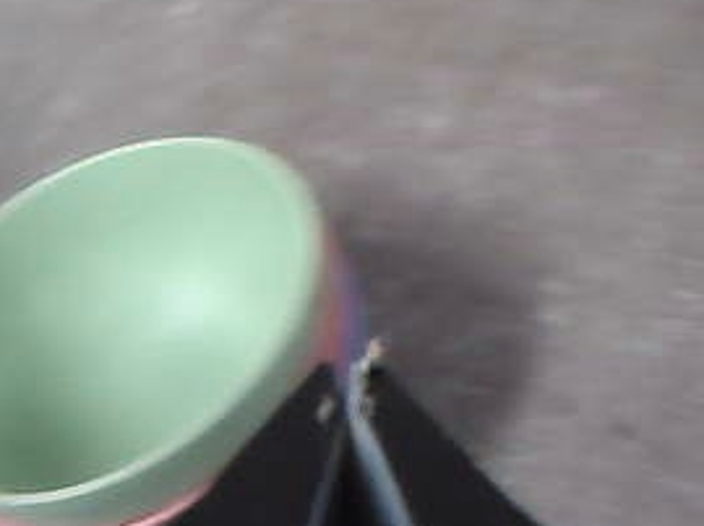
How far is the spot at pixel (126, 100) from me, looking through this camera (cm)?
About 62.2 centimetres.
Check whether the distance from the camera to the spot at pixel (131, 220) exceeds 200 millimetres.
Yep.
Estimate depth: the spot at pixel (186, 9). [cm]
About 65.6 centimetres.
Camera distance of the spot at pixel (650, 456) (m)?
About 0.411 metres.
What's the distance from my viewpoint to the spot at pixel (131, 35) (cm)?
About 65.8 centimetres.
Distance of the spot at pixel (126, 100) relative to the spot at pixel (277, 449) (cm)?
About 53.7 centimetres.
